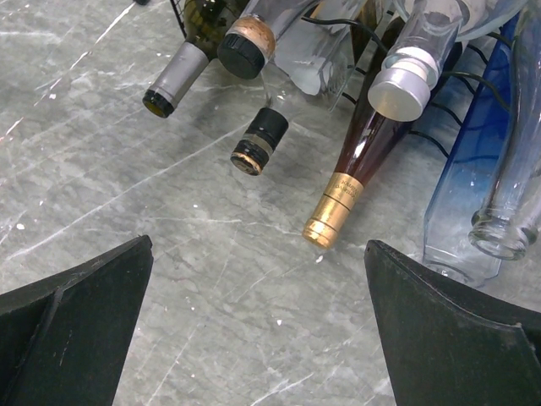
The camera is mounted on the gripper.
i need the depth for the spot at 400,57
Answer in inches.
8.3 inches
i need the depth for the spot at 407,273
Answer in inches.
4.1 inches
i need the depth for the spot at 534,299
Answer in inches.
13.1 inches
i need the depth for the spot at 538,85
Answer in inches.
8.6 inches
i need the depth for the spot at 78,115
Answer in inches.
15.2 inches
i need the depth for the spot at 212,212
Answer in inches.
14.0 inches
